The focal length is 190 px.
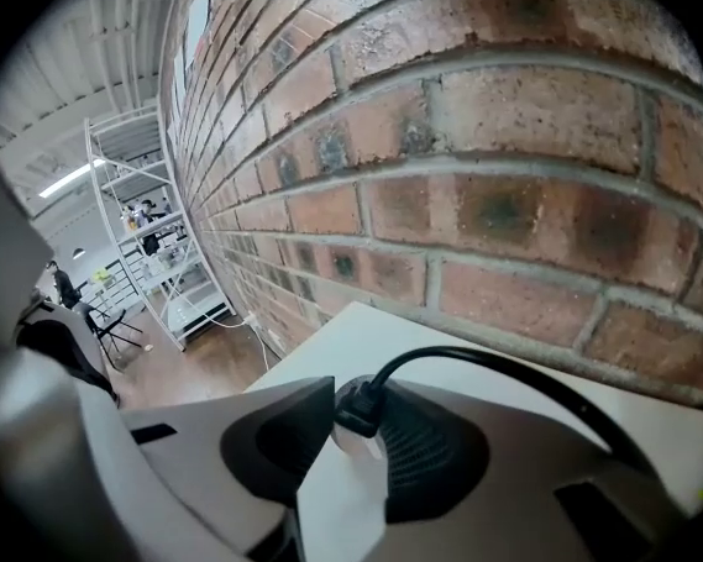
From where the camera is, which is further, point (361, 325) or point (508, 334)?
point (361, 325)

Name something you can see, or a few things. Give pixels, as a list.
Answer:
- white ceiling strip light (71,178)

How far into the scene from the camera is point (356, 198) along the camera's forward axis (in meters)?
0.151

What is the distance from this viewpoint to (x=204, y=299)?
159.8 cm

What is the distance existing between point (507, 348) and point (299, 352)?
0.180m

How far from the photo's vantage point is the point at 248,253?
16.90 inches

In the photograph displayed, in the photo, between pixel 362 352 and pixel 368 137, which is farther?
pixel 362 352

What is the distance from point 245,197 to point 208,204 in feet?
1.338

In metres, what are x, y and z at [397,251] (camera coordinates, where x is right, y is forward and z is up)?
(0.038, 0.151, 0.025)

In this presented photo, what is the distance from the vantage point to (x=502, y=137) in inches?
2.61

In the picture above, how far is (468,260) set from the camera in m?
0.113

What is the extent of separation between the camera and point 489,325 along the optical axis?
12.2cm

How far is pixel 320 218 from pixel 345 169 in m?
0.063

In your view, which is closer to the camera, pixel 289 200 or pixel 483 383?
pixel 483 383

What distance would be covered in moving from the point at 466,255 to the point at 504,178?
0.054 metres

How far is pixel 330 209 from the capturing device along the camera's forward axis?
0.584ft

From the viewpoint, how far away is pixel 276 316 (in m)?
0.535

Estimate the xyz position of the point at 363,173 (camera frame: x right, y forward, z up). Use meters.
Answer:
(0.009, 0.134, 0.084)
